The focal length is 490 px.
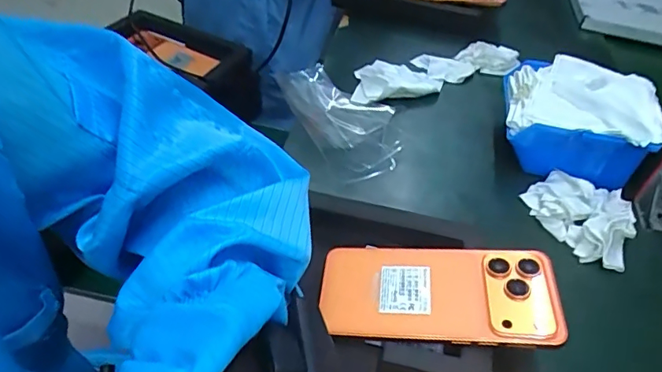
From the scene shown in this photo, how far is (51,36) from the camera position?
0.945 feet

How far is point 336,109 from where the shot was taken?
54.2 centimetres

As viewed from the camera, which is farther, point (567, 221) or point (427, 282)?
point (567, 221)

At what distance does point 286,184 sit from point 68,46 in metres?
0.152

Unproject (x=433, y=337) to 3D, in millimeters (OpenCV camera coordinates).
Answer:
(69, 102, 330)

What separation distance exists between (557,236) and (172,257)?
13.40 inches

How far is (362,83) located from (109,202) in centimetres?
37.7

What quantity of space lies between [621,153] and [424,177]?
179 mm

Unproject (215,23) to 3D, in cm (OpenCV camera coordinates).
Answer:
(-21.0, -29.5, 89.7)

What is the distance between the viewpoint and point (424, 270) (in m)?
0.366

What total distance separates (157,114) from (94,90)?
4.2cm

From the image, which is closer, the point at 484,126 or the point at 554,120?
the point at 554,120

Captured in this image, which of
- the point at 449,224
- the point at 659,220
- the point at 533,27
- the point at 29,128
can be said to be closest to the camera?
the point at 29,128

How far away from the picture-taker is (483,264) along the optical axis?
0.359 m

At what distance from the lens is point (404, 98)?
1.876 feet

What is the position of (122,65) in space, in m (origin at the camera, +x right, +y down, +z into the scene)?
(-0.118, -0.068, 0.280)

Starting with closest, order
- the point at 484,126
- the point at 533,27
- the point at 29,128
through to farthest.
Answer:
the point at 29,128 < the point at 484,126 < the point at 533,27

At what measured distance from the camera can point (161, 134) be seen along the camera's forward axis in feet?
0.899

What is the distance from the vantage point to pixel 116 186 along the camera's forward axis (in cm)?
25.8

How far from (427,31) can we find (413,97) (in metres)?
0.193

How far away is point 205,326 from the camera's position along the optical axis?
215 mm

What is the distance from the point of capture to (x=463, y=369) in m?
0.322

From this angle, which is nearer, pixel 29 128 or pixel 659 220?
pixel 29 128
